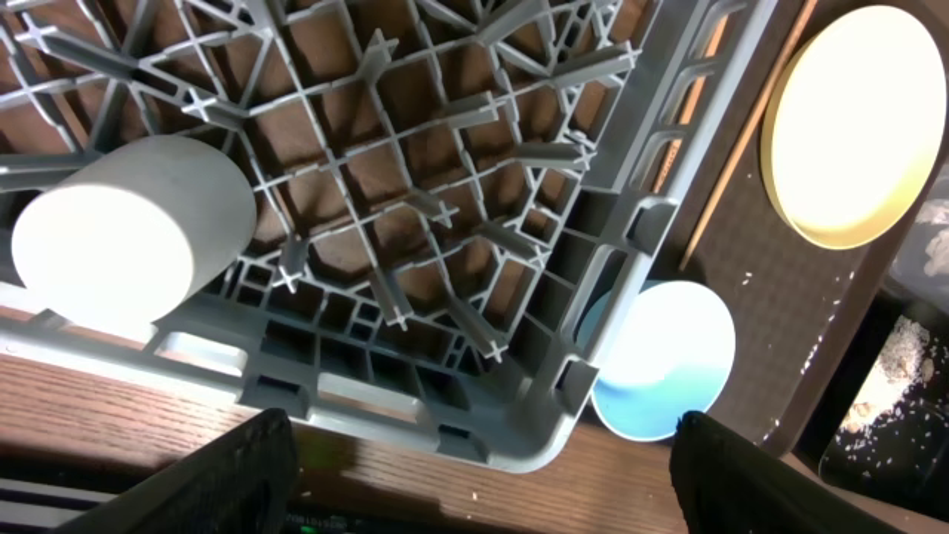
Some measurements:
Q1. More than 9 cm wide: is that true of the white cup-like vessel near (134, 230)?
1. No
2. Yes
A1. 1.

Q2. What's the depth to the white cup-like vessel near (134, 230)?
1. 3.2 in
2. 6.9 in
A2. 2.

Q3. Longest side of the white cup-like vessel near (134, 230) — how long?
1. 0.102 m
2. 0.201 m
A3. 1.

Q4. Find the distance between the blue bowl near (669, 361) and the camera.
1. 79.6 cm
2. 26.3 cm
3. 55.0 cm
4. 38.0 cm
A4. 4.

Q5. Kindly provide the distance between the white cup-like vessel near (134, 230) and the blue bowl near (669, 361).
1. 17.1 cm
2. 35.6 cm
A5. 2.

